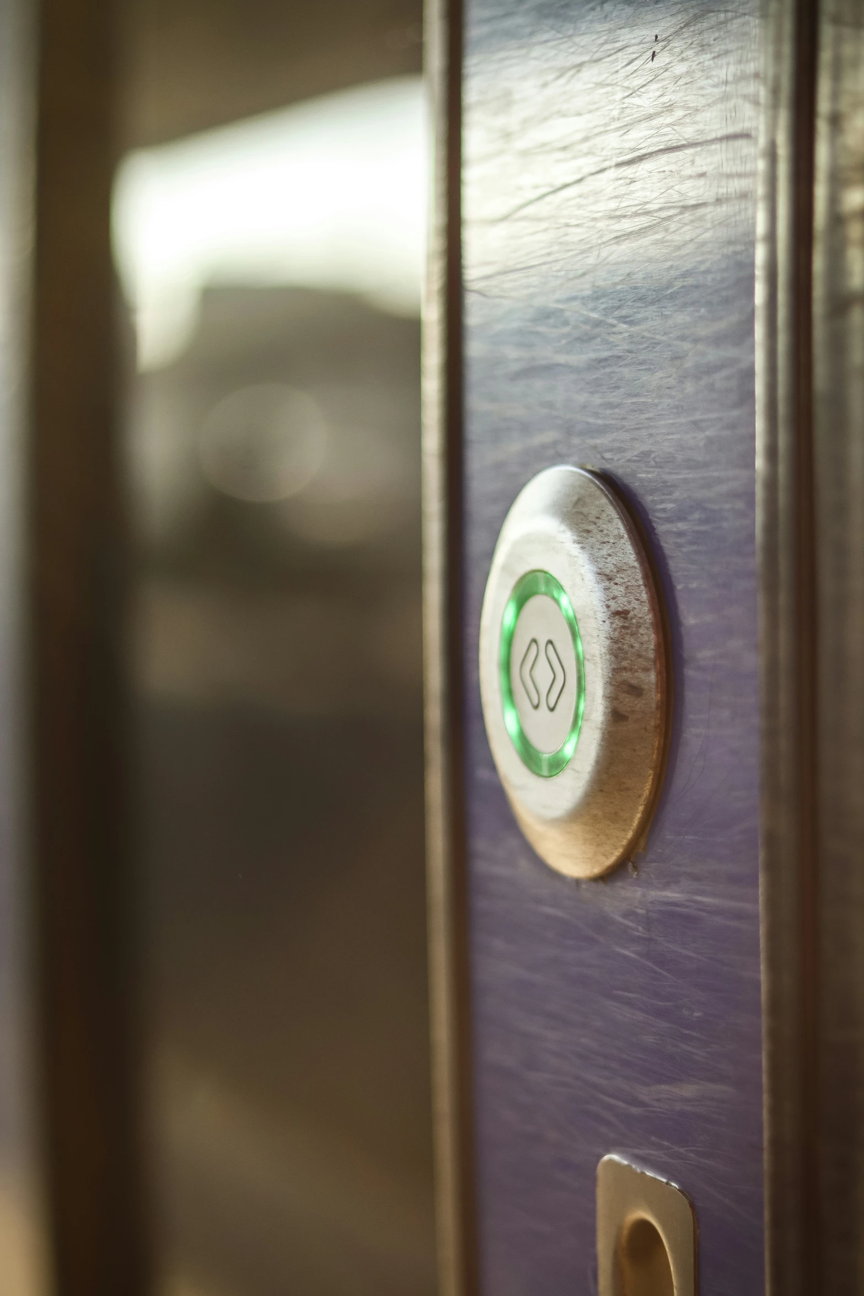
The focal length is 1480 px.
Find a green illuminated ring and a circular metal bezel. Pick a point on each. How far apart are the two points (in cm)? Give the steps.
Green illuminated ring: pixel (505, 648), depth ≈ 30.5 cm
Circular metal bezel: pixel (608, 660), depth ≈ 27.6 cm
Gap across the image ≈ 1.8 cm
Depth gap = 30.5 − 27.6 = 2.9 cm
Total distance = √(gap across the image² + depth gap²) = √(1.8² + 2.9²) = 3.4 cm
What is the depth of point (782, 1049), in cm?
24.7
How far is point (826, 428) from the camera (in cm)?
24.2
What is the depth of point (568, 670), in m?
0.287
